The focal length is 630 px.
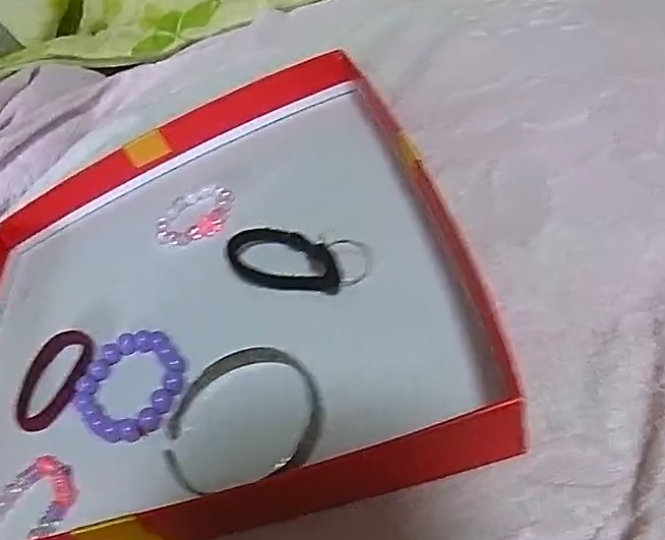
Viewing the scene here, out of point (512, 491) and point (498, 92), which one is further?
point (498, 92)

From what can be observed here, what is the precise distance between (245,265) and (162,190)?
4.71 inches

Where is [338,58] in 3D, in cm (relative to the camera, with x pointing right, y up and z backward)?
(1.0, 12.8, -36.4)

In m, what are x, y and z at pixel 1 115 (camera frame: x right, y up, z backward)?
(-0.310, 0.173, -0.551)

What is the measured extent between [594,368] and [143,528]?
0.163m

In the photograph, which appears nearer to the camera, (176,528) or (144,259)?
(176,528)

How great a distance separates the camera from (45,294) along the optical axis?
344mm

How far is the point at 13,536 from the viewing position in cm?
22.0

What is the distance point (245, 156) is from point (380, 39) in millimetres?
163

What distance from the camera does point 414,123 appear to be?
0.337m

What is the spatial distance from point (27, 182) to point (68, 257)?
0.231 metres

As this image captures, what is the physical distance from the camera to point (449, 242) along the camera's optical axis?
0.802 feet

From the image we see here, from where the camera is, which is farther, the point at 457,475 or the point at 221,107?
the point at 221,107

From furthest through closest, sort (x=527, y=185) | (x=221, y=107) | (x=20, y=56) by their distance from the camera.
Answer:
(x=20, y=56) > (x=221, y=107) > (x=527, y=185)

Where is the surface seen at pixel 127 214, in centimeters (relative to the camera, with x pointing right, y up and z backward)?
(-12.2, 3.7, -36.8)

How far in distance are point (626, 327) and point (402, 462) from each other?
10.3 cm

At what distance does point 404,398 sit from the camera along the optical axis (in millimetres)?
210

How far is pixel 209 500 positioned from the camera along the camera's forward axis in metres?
0.176

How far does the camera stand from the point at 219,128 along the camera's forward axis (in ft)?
1.251

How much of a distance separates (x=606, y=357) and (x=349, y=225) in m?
0.128

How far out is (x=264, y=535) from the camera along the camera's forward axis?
18.9 centimetres

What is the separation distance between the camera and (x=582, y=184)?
271 millimetres

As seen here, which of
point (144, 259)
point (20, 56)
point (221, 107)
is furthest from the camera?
point (20, 56)
